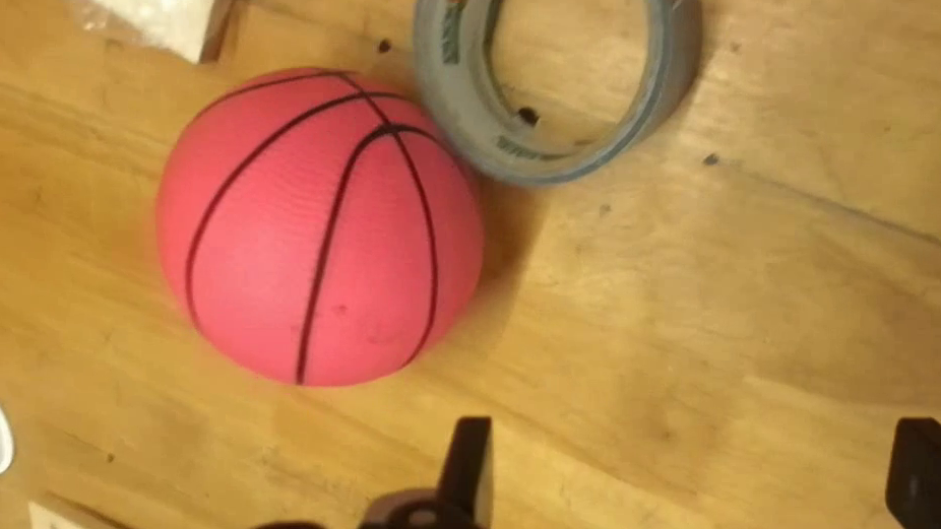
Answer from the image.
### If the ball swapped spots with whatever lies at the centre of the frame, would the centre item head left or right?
left

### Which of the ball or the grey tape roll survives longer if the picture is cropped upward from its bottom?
the grey tape roll

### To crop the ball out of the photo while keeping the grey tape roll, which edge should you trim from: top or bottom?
bottom

